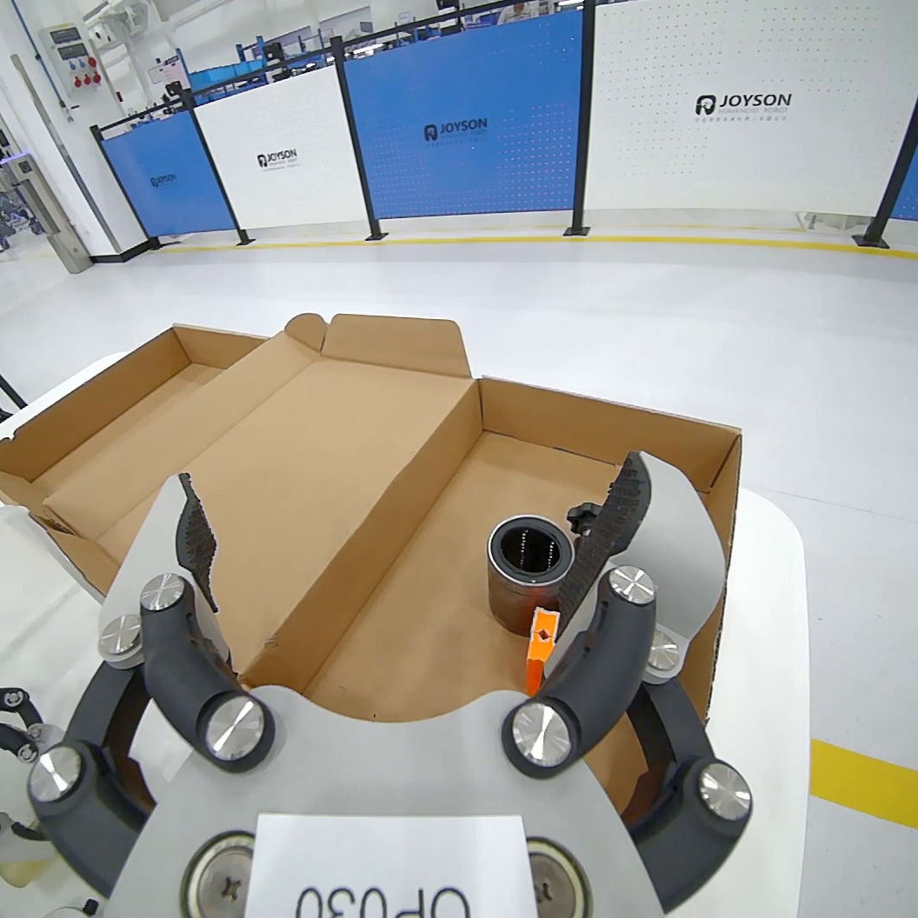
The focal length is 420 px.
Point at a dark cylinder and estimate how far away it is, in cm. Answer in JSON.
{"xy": [526, 575], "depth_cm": 24.3}
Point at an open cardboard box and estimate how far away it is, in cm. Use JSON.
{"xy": [603, 428], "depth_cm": 35.7}
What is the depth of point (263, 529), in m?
0.319
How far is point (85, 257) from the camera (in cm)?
424.0
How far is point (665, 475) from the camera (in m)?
0.092
